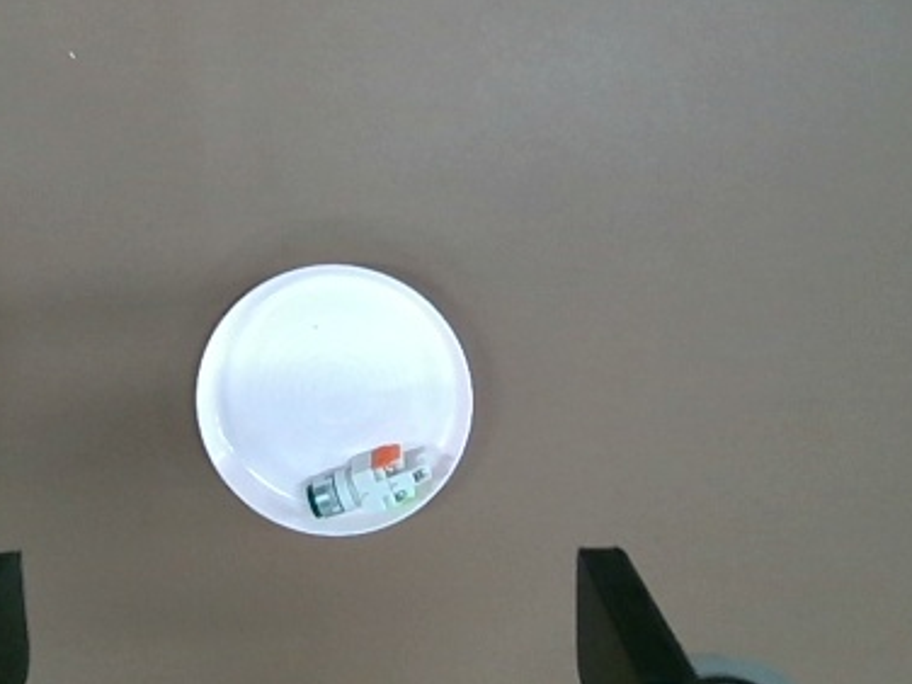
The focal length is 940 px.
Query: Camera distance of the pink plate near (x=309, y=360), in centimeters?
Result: 63.5 centimeters.
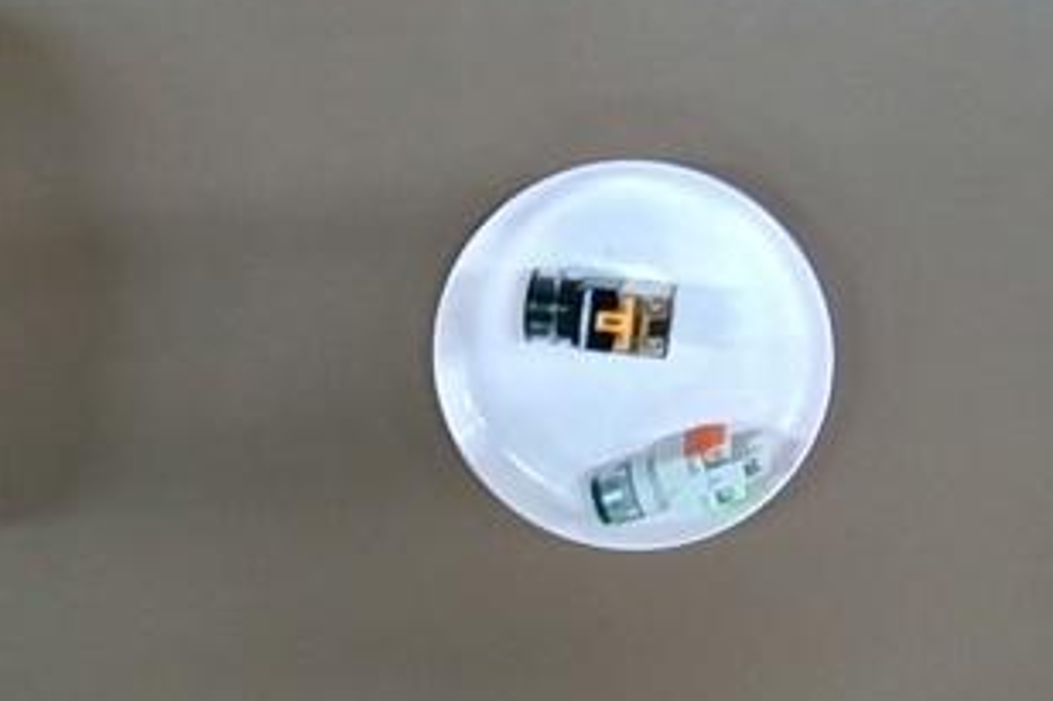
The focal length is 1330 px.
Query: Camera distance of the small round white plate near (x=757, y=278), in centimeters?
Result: 61.2 centimeters.
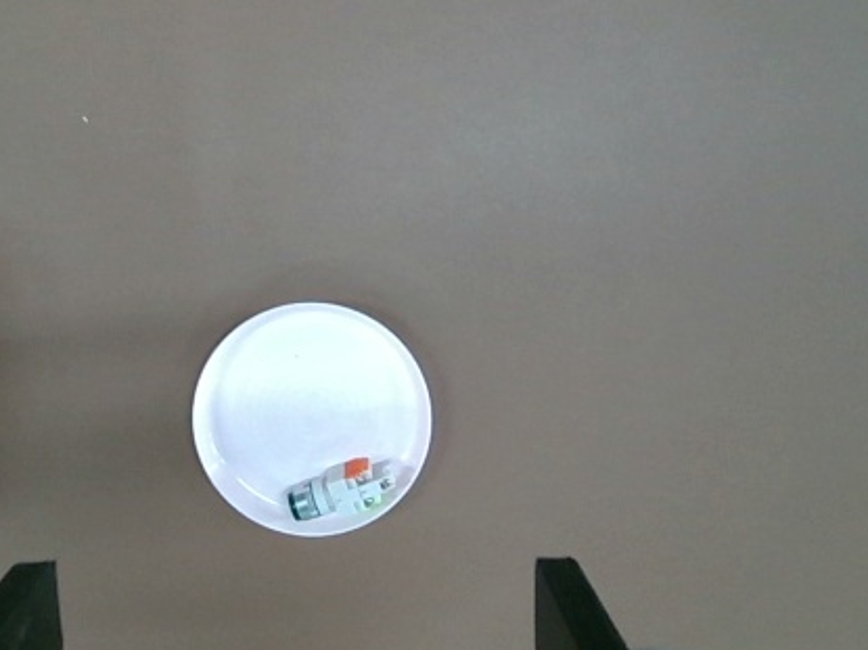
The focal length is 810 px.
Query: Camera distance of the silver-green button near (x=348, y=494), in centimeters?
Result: 61.3 centimeters.
